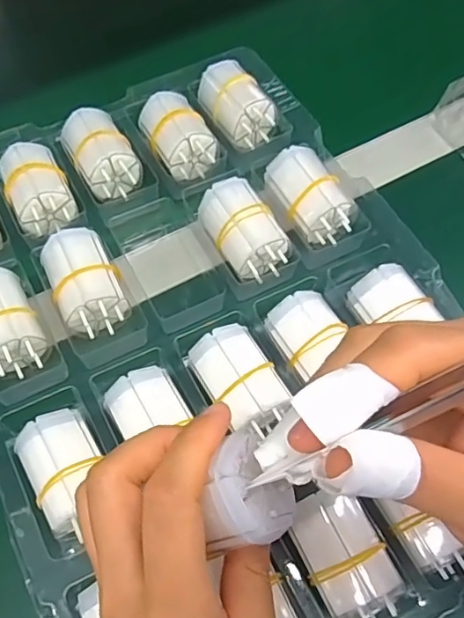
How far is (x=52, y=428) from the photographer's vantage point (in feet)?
0.89

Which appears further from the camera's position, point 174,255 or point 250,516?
point 174,255

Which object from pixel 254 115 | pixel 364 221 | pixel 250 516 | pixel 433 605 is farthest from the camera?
pixel 254 115

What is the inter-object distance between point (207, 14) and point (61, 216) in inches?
49.15

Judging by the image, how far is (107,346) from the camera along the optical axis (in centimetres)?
33.1

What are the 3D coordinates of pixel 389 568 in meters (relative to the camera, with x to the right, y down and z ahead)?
(0.075, 0.124, 0.246)

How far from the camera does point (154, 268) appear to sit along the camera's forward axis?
37.4 cm

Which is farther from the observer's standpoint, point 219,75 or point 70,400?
point 219,75

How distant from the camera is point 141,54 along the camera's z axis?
1426mm

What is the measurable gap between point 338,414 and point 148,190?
0.28 metres

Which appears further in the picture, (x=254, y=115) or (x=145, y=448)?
(x=254, y=115)

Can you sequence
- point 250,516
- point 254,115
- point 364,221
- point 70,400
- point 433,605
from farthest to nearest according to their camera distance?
point 254,115, point 364,221, point 70,400, point 433,605, point 250,516

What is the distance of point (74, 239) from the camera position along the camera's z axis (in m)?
0.33

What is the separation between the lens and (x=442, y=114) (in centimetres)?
44.0

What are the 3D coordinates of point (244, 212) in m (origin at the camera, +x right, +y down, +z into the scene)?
(0.007, -0.058, 0.345)

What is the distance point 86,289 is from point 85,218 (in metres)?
0.07

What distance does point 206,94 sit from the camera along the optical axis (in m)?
0.42

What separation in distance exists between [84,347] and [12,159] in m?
0.14

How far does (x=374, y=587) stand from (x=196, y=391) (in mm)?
135

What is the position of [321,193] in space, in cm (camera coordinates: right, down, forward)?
(5.6, -7.1, 35.6)

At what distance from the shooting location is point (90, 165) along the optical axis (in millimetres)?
381

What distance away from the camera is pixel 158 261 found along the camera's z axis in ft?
1.24

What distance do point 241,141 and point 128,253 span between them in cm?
12.1
